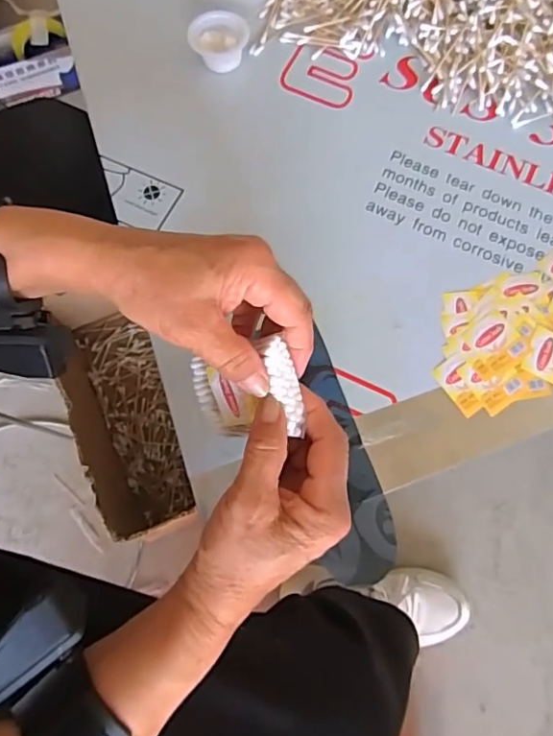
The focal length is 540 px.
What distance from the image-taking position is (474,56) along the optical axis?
44.4 centimetres

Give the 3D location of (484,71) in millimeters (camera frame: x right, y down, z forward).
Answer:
(185, -265, 441)

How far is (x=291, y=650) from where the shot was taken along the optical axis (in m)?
0.363

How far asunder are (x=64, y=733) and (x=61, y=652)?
0.105 feet

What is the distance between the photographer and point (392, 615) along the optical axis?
2.061 feet

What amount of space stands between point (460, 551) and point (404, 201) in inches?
22.48

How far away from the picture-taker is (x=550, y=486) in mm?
808

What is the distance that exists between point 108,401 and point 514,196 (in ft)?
2.128

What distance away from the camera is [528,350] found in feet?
1.328

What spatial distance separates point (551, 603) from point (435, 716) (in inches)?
8.74

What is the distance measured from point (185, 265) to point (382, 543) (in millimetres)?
237

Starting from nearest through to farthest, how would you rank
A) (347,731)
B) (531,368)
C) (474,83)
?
(347,731), (531,368), (474,83)

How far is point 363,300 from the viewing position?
42.3cm

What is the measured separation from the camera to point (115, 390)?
2.828 feet

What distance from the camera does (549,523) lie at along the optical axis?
0.798 m

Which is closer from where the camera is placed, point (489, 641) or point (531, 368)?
point (531, 368)

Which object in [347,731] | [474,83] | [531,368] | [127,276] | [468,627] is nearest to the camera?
[127,276]

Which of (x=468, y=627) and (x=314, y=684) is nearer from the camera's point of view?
(x=314, y=684)

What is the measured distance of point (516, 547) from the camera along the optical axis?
80.1 centimetres

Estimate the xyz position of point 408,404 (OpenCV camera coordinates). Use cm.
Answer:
(10.0, 2.5, 40.2)

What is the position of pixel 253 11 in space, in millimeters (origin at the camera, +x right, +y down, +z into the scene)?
(-21, -349, 493)

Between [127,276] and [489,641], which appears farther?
[489,641]

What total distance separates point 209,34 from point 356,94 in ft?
0.475
